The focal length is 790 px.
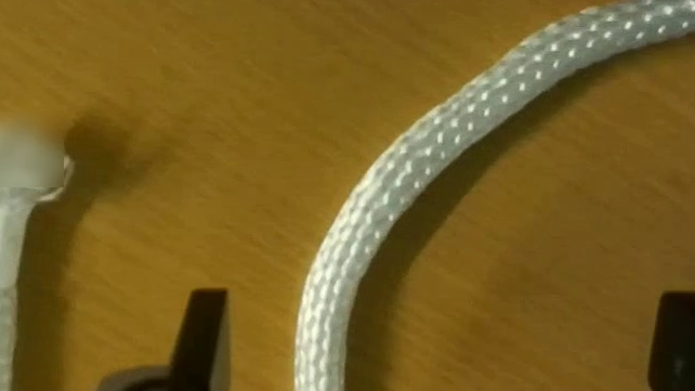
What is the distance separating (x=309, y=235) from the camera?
0.203m

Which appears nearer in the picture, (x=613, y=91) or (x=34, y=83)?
(x=34, y=83)

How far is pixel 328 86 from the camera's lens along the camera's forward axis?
19.9 cm

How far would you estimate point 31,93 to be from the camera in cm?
18.9

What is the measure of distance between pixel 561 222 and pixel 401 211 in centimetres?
4.4

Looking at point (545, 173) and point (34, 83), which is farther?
point (545, 173)

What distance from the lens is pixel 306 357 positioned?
0.670 feet

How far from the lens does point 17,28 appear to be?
7.34 inches

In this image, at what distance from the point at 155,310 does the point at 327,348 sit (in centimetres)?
4.5

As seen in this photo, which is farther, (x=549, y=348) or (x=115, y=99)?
(x=549, y=348)

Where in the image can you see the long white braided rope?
[383,190]

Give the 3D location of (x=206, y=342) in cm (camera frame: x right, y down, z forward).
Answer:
(-2.4, 2.5, 13.1)

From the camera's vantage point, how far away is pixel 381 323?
0.689ft

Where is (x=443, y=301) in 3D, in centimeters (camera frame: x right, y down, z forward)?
(2.5, 2.8, 21.1)

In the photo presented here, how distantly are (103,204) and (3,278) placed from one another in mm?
30

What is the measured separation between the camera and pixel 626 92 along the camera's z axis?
0.688 ft

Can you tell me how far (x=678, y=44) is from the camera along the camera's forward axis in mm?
209

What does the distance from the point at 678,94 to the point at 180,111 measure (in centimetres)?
12.8
